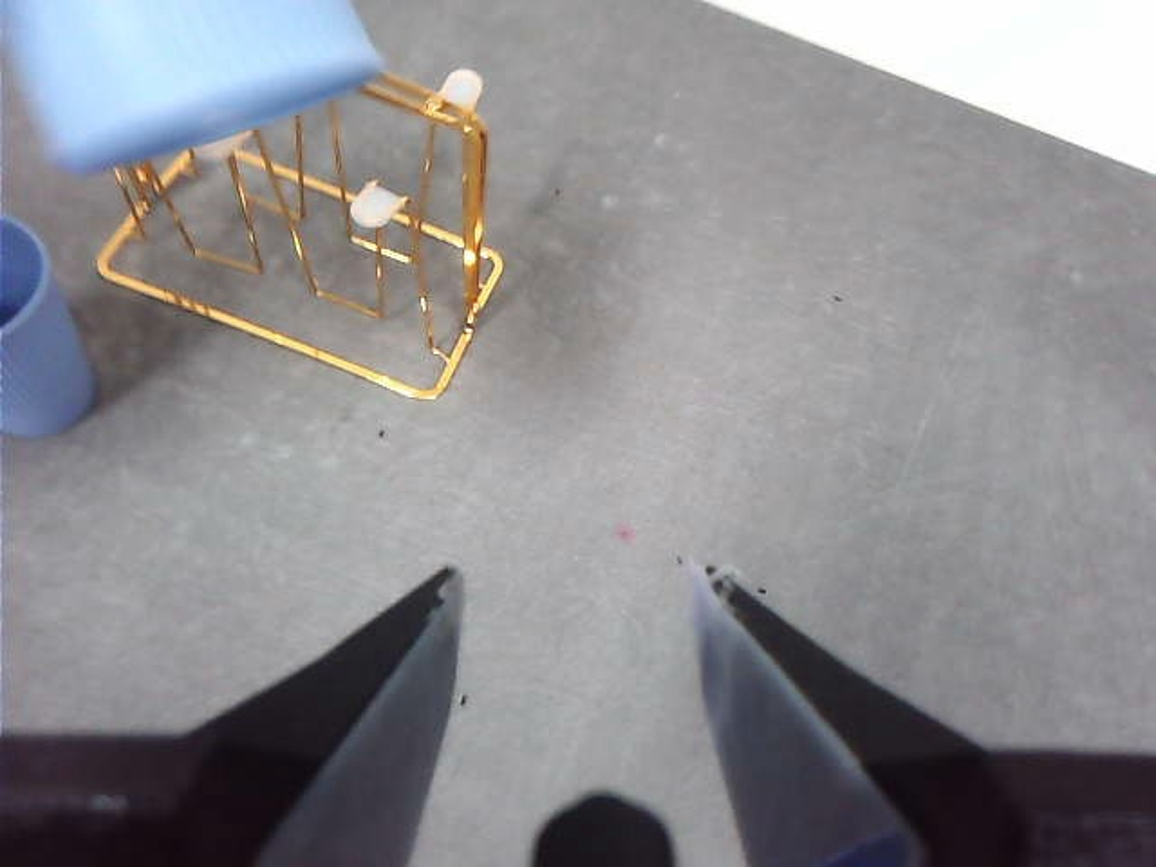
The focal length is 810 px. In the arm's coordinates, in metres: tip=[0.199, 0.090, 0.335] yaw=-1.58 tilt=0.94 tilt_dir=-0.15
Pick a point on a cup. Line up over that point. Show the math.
Cup: pixel (46, 371)
Spot straight below the gripper: (461, 818)
Error right in the image ≈ -0.226 m
Error up in the image ≈ 0.187 m
Image right, in the arm's axes = (cos(yaw), sin(yaw)) = (cos(-1.58), sin(-1.58)) = (-0.009, -1.000)
Image up, in the arm's axes = (-sin(yaw), cos(yaw)) = (1.000, -0.009)
Move = error right × image right + error up × image up = -0.226 × (-0.009, -1.000) + 0.187 × (1.000, -0.009) = (0.189, 0.224) m
New position = tip + move = (0.199, 0.090) + (0.189, 0.224) = (0.388, 0.314) m
Length of the move = √(0.189² + 0.224²) = 0.293 m
Lined up to begin with (within 0.02 m)? 0.293 ≥ 0.02, so no
